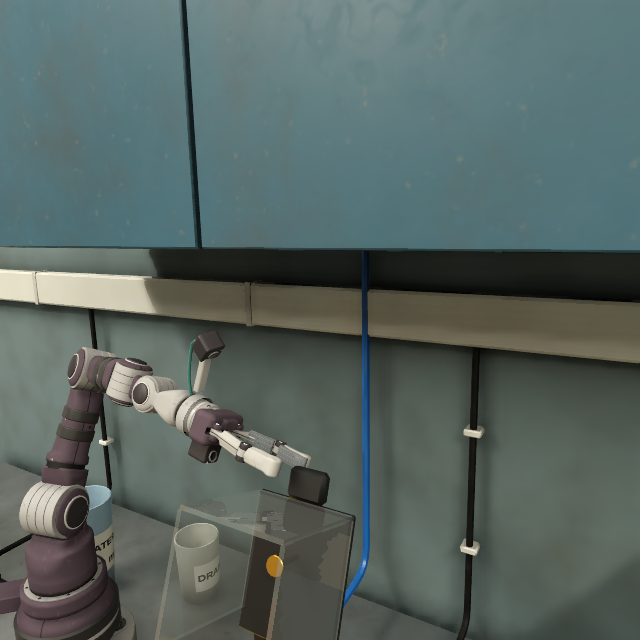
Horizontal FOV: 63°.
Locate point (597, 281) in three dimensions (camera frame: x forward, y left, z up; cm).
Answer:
(63.7, -34.0, 4.7)

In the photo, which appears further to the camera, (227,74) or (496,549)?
(496,549)

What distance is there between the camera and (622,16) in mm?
344

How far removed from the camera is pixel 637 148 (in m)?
0.35

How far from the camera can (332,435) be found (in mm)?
876

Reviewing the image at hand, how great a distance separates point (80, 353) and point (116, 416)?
49.2 centimetres

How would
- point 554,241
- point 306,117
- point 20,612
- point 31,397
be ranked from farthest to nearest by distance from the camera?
1. point 31,397
2. point 20,612
3. point 306,117
4. point 554,241

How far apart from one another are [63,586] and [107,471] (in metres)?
0.50

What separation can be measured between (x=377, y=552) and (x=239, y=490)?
11.58 inches

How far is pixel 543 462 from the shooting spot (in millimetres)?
707

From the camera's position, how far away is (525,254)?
26.49 inches

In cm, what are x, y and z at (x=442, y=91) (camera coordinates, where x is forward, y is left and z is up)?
(41.0, -9.7, 18.0)

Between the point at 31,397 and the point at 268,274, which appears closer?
the point at 268,274

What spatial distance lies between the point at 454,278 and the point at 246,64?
1.285 feet

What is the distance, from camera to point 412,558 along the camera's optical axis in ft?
2.75

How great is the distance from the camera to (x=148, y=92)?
1.855 ft

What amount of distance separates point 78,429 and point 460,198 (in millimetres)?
583

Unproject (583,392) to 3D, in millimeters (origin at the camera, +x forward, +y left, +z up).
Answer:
(667, -338, -93)

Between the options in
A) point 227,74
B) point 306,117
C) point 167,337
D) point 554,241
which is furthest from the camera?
point 167,337

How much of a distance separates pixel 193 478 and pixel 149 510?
0.18m

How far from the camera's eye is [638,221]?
1.180ft

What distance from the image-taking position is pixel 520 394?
707mm

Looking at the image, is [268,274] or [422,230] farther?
[268,274]
